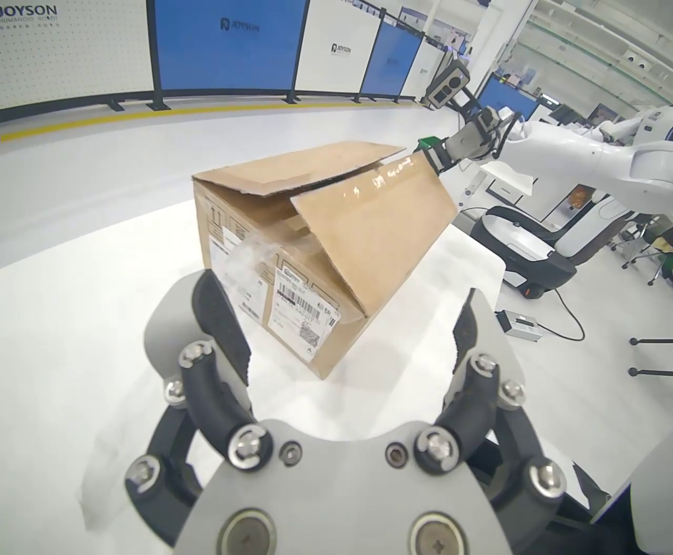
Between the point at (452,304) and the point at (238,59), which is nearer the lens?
the point at (452,304)
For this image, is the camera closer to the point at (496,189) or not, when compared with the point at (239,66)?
no
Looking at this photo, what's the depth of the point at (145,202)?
1.27 meters
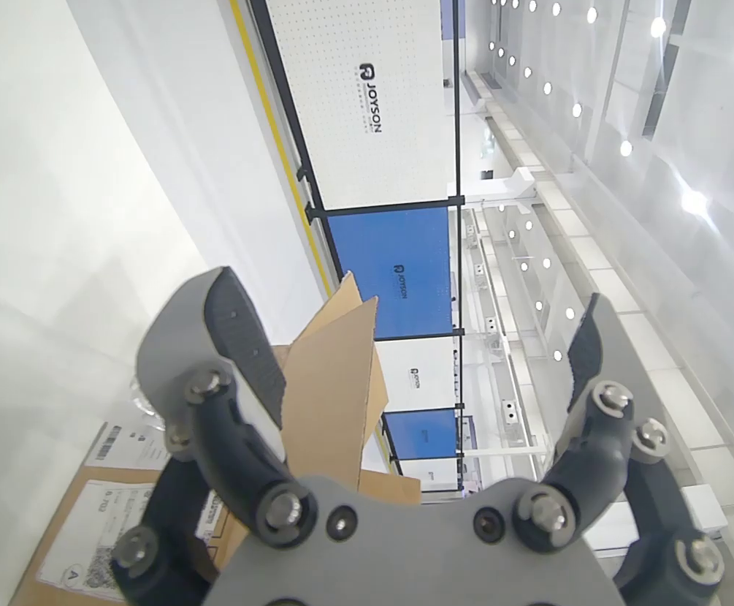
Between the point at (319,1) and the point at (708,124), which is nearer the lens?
the point at (319,1)
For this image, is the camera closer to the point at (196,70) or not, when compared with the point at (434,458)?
yes
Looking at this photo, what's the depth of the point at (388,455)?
5.39 meters
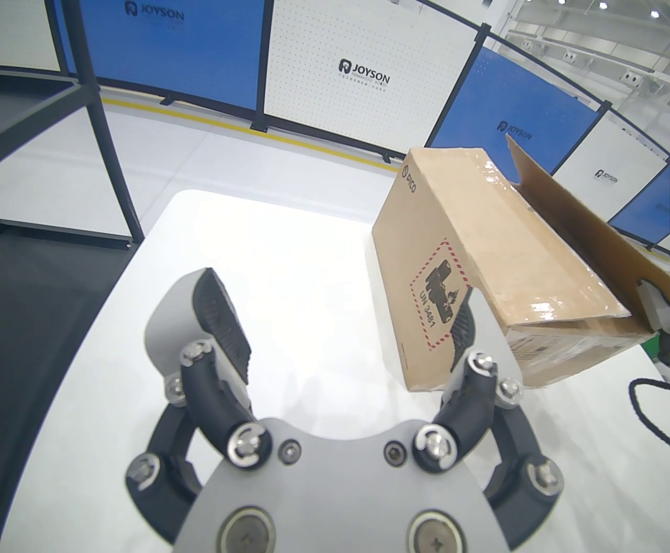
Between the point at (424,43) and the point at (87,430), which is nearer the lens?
the point at (87,430)
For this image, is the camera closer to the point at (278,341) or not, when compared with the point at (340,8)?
yes
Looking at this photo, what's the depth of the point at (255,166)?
1.72 meters
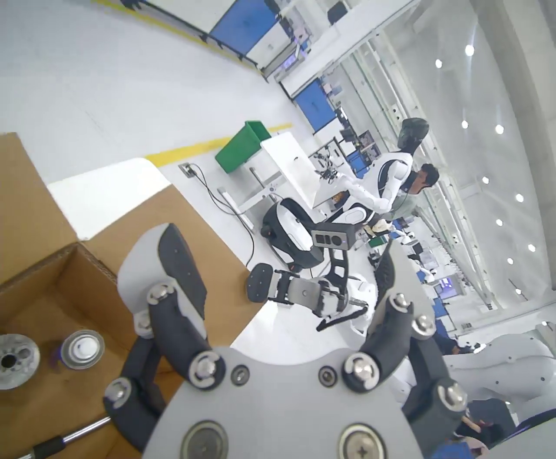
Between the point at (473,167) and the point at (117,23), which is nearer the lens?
the point at (117,23)
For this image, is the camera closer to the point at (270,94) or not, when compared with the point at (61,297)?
no
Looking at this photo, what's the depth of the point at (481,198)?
6.18 meters
